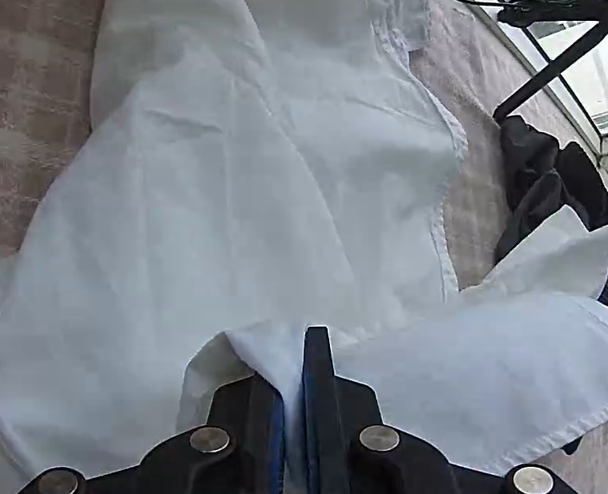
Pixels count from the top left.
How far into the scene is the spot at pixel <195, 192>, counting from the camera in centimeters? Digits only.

16.0

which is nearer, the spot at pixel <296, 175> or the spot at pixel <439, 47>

spot at pixel <296, 175>

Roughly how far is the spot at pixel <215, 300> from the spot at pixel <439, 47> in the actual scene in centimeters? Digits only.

34.1

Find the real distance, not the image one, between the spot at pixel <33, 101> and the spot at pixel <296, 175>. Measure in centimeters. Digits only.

10.3

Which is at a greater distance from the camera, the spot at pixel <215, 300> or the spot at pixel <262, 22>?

spot at pixel <262, 22>

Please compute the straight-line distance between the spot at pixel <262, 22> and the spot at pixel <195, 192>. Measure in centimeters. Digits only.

10.5

